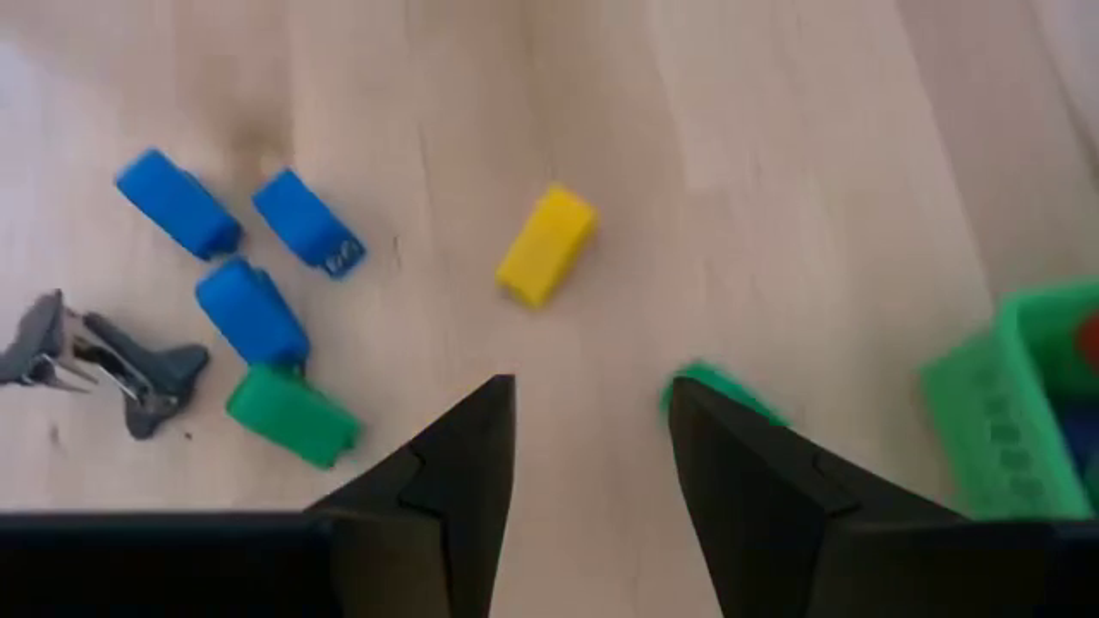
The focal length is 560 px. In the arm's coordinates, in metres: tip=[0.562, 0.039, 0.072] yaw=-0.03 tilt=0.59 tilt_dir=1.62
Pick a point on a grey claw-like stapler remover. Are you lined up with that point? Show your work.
Grey claw-like stapler remover: pixel (103, 359)
Going straight down, the gripper lands at: (593, 419)
Offset right in the image ≈ -0.166 m
Offset up in the image ≈ 0.019 m
Image right, in the arm's axes = (cos(yaw), sin(yaw)) = (cos(-0.03), sin(-0.03)) = (1.000, -0.030)
Image up, in the arm's axes = (-sin(yaw), cos(yaw)) = (0.030, 1.000)
Move = offset right · image right + offset up · image up = -0.166 · (1.000, -0.030) + 0.019 · (0.030, 1.000) = (-0.165, 0.024) m
Target = tip + move = (0.562, 0.039) + (-0.165, 0.024) = (0.397, 0.063) m
Distance to move = √((-0.165)² + 0.024²) = 0.167 m
Lined up (within 0.02 m)? 0.167 ≥ 0.02, so no
